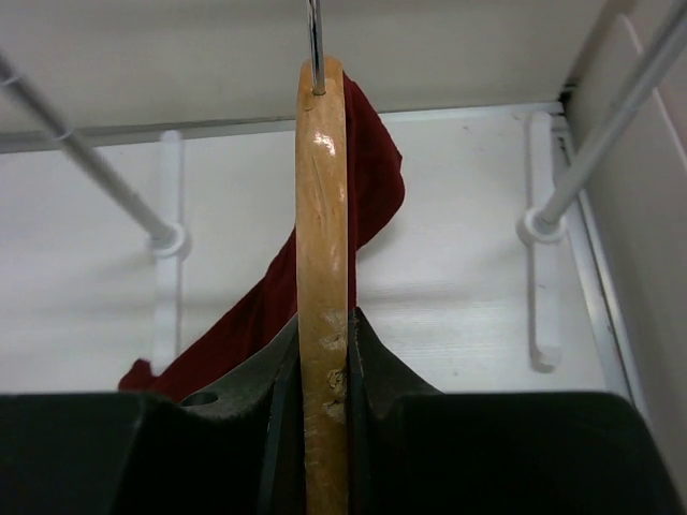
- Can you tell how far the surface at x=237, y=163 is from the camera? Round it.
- The surface at x=237, y=163 has a depth from the camera of 65 centimeters.
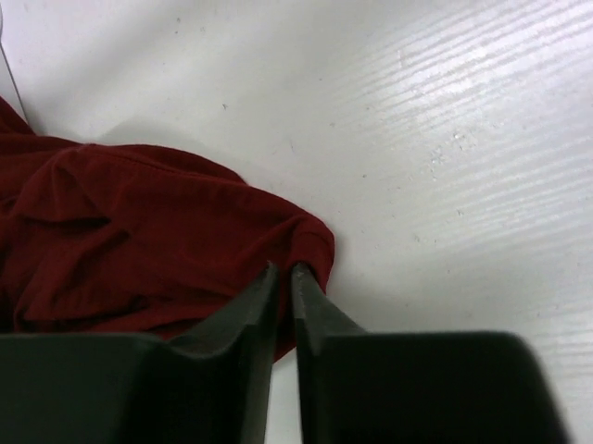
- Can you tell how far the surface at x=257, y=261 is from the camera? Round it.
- The surface at x=257, y=261 has a depth from the camera of 18 centimeters.
